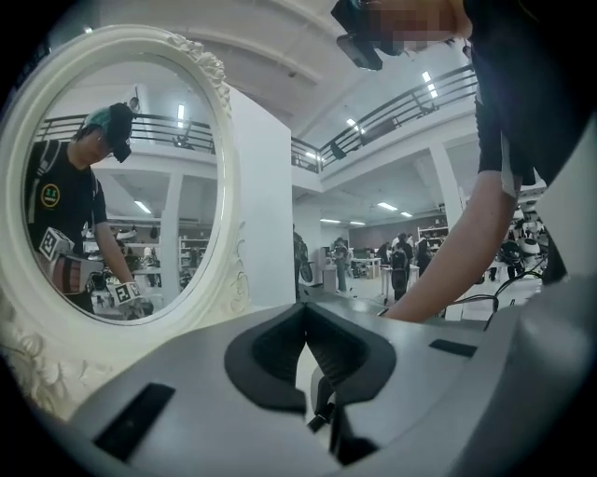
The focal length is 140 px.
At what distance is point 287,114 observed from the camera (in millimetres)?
3963

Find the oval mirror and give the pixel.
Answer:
(112, 185)

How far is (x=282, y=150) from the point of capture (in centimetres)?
94.0

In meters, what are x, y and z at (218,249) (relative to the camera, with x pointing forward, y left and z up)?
(0.363, 0.228, -0.037)

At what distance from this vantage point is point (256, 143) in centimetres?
80.3

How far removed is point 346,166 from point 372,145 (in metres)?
0.688

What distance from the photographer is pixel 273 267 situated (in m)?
0.814

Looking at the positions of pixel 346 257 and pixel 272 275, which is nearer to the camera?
pixel 272 275

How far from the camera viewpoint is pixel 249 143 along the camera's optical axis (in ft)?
2.512

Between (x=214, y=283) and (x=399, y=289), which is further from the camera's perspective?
(x=399, y=289)

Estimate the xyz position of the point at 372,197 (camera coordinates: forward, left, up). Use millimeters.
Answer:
(4096, -2299, 1216)

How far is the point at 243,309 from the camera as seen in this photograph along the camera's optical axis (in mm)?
436

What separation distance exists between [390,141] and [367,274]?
377.7cm

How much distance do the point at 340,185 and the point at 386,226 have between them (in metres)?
2.574

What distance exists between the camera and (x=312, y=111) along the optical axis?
3.362 m

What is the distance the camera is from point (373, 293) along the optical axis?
351.0cm

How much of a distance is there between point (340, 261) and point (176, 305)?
12.836 feet

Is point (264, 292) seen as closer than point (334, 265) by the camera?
Yes
